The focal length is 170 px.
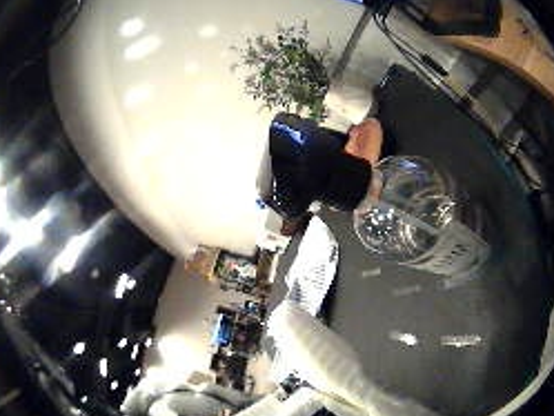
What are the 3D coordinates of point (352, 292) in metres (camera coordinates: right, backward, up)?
(0.146, -0.288, -0.167)

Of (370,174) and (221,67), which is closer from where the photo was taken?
(370,174)

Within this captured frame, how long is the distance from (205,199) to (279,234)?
0.995m

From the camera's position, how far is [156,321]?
436.1 cm

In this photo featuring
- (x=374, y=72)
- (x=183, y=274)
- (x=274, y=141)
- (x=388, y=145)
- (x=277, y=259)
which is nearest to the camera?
(x=274, y=141)

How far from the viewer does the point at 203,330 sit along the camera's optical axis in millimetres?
4488

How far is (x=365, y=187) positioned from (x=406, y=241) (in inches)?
1.40

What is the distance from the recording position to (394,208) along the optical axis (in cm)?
7.0

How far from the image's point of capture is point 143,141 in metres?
1.131

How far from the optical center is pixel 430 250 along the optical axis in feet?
0.210

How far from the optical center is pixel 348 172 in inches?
2.86

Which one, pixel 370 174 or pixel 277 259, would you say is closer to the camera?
pixel 370 174

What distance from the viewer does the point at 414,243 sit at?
6.7 centimetres

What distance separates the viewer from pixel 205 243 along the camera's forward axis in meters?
2.827

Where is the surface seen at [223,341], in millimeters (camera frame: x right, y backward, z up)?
(-1515, -3750, -3651)

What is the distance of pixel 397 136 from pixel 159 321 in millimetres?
7250

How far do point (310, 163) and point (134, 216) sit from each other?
14.319 feet

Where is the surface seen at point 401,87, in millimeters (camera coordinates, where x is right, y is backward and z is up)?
(312, -296, 308)

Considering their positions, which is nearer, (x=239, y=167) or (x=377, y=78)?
(x=377, y=78)

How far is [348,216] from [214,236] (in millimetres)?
2310

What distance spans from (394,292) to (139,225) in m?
5.054

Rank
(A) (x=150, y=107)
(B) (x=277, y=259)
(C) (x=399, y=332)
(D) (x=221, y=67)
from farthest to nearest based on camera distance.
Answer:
(B) (x=277, y=259), (A) (x=150, y=107), (D) (x=221, y=67), (C) (x=399, y=332)

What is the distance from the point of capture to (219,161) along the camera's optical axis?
3.720 ft
